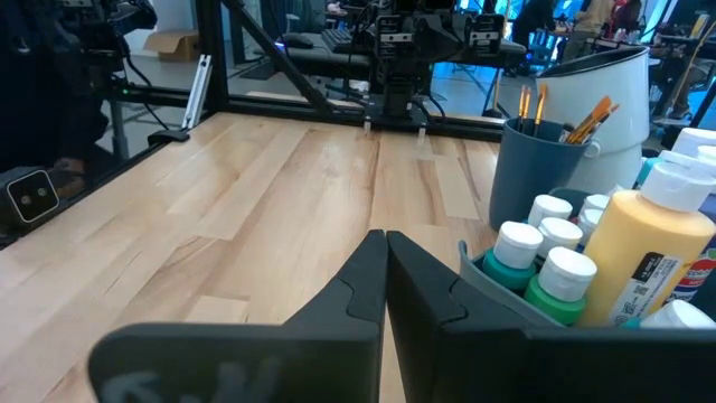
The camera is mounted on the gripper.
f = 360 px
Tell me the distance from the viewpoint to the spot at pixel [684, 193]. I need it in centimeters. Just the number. 18.7
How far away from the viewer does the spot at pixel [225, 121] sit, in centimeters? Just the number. 69.0
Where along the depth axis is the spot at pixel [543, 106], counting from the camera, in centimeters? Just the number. 41.4
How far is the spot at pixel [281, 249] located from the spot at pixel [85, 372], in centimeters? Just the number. 17.9
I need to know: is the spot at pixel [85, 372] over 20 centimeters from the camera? yes
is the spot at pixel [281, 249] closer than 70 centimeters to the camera yes
